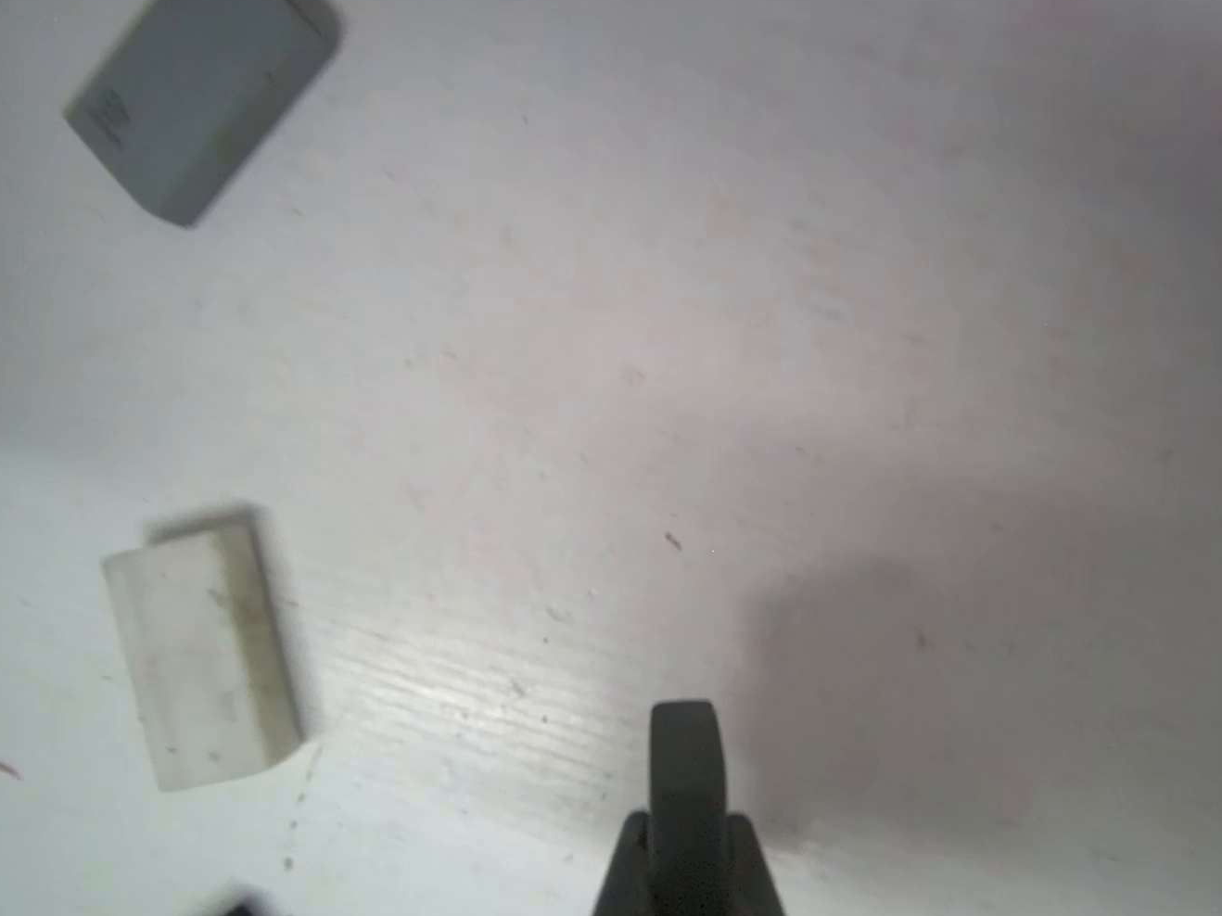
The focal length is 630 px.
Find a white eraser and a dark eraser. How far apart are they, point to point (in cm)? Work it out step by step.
White eraser: at (185, 588), depth ~ 11.6 cm
Dark eraser: at (222, 51), depth ~ 11.2 cm
Difference across the image ~ 9.1 cm
Depth difference = 11.6 - 11.2 = 0.4 cm
Distance = sqrt(difference across the image**2 + depth difference**2) = sqrt(9.1**2 + 0.4**2) = 9.1 cm
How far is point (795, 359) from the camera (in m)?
0.114
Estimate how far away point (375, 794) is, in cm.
12.7
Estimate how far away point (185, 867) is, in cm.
13.1
